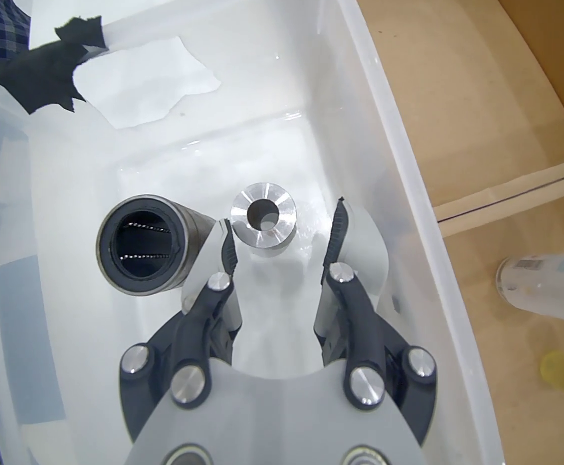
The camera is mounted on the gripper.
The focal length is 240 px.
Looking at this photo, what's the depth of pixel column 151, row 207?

Roughly 12 centimetres from the viewpoint.

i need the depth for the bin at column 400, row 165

9 centimetres or so.

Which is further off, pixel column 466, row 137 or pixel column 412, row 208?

That's pixel column 466, row 137.

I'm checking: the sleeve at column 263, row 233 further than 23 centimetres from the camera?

no

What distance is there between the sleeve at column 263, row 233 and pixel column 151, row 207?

~6 centimetres

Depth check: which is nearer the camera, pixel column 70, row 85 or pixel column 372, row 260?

Pixel column 372, row 260 is closer to the camera.

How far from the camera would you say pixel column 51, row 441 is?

I'd estimate 19 centimetres.

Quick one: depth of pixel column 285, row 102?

Looks like 18 centimetres.

